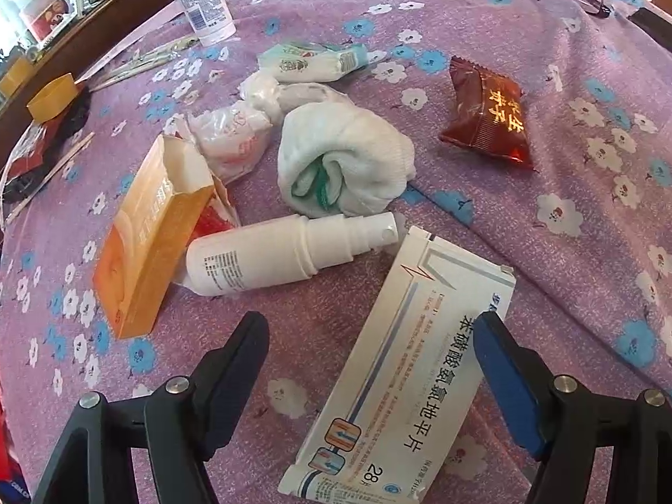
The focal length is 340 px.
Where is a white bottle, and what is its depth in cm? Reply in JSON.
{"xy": [287, 249], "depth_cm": 13.8}
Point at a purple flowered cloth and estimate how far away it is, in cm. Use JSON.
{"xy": [644, 237], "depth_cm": 13.7}
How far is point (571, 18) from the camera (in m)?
0.22
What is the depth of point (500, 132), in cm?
15.0
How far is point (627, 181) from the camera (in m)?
0.15
